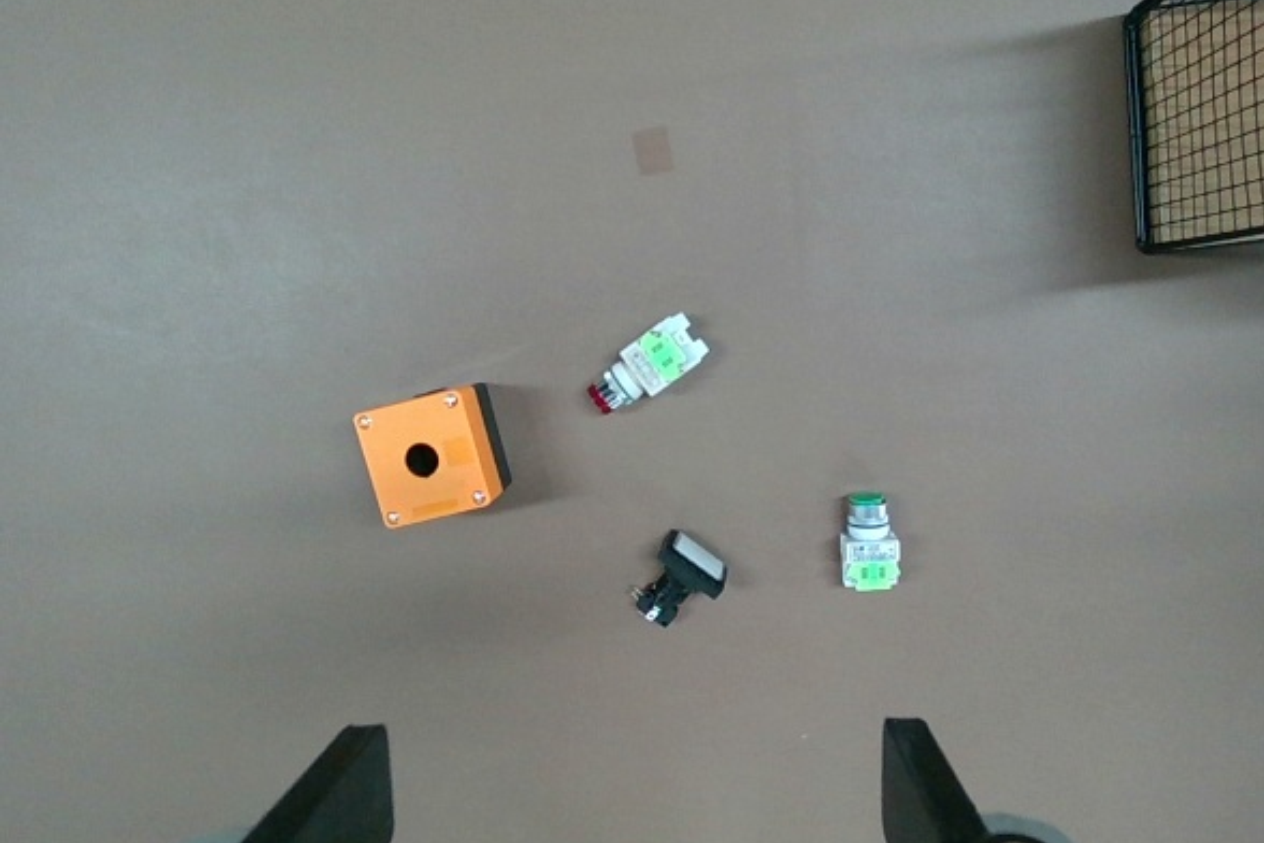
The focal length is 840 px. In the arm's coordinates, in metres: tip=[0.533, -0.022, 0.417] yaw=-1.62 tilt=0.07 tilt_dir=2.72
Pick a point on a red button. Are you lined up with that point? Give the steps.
Red button: pixel (648, 366)
Where the gripper would land: (695, 420)
Offset right in the image ≈ -0.030 m
Offset up in the image ≈ 0.040 m
Image right, in the arm's axes = (cos(yaw), sin(yaw)) = (cos(-1.62), sin(-1.62)) = (-0.049, -0.999)
Image up, in the arm's axes = (-sin(yaw), cos(yaw)) = (0.999, -0.049)
Move = offset right × image right + offset up × image up = -0.030 × (-0.049, -0.999) + 0.040 × (0.999, -0.049) = (0.041, 0.028) m
New position = tip + move = (0.533, -0.022) + (0.041, 0.028) = (0.574, 0.006) m
Distance to move = √(0.041² + 0.028²) = 0.050 m
Lined up (within 0.02 m)? 0.050 ≥ 0.02, so no
